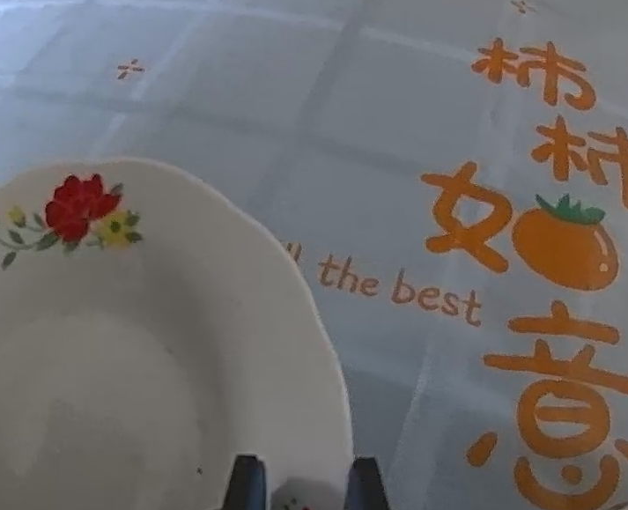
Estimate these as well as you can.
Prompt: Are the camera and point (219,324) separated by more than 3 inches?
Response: yes

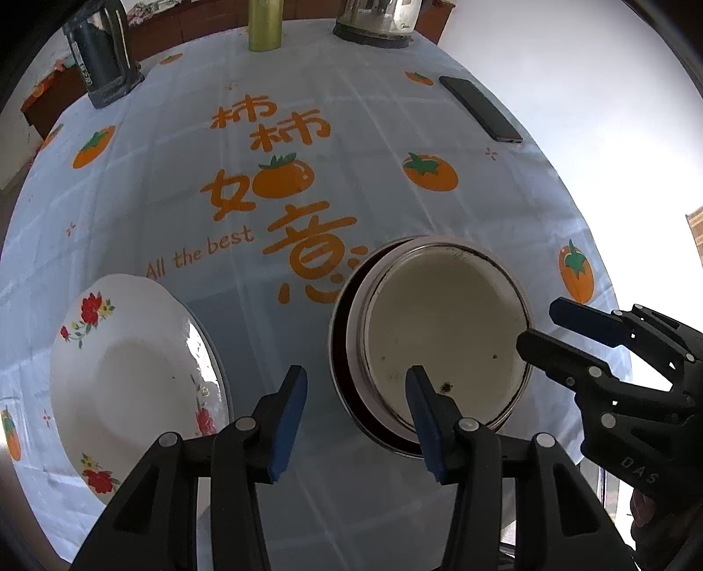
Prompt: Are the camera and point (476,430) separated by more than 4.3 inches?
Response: no

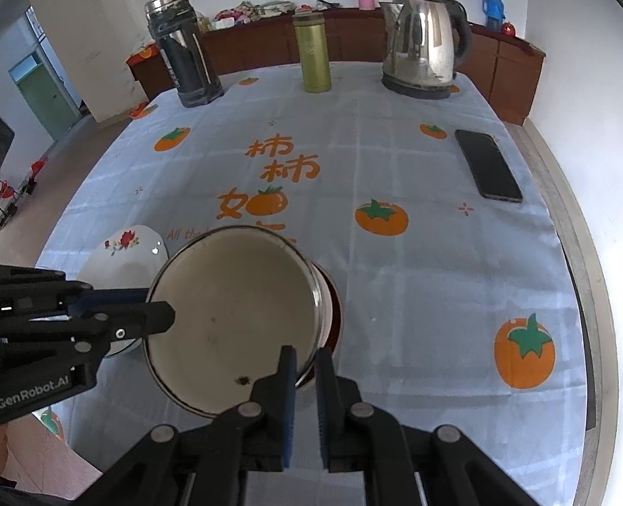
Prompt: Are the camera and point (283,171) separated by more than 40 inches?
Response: no

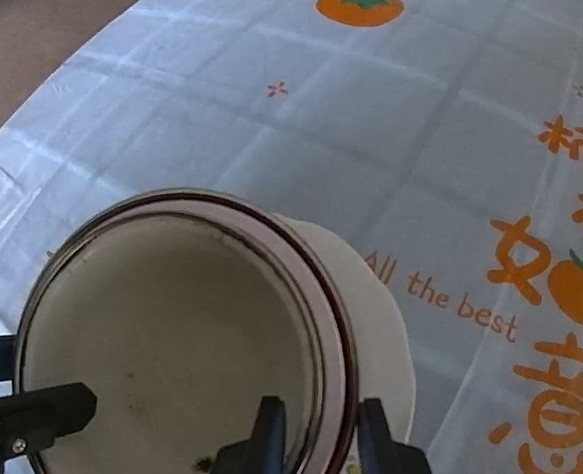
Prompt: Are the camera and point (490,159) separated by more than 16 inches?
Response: no

